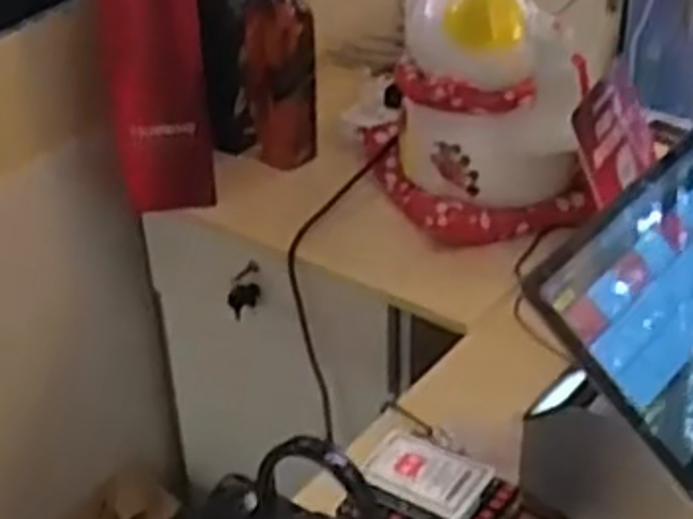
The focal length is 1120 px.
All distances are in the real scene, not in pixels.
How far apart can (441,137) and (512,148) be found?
0.075 meters

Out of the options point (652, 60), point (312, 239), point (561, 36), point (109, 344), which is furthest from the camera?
point (652, 60)

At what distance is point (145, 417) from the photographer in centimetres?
145.3

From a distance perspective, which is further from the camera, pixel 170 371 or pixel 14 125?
pixel 170 371

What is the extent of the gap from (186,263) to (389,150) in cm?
30.1

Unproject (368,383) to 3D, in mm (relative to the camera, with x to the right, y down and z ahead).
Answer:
(24, 138, 1241)

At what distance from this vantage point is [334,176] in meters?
1.431

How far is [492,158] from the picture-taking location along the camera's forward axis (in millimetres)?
1212

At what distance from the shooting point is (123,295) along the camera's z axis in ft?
4.621

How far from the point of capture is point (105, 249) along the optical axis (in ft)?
4.519

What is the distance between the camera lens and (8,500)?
132.2cm

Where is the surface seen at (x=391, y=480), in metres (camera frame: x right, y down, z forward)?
(0.034, 0.166, 0.838)

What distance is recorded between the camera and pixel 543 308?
0.725 metres

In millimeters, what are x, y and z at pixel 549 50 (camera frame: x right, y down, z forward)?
(194, -200, 1113)

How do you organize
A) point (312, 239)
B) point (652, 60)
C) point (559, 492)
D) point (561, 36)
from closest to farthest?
point (559, 492) → point (561, 36) → point (312, 239) → point (652, 60)

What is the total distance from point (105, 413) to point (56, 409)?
76 mm

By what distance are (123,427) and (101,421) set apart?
33 millimetres

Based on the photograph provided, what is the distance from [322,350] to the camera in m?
1.244

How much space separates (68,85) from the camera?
127.5 centimetres

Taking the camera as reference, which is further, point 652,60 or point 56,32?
point 652,60

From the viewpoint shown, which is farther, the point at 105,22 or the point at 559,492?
the point at 105,22

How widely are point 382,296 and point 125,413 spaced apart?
16.95 inches

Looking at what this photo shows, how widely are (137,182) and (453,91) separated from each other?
1.201ft
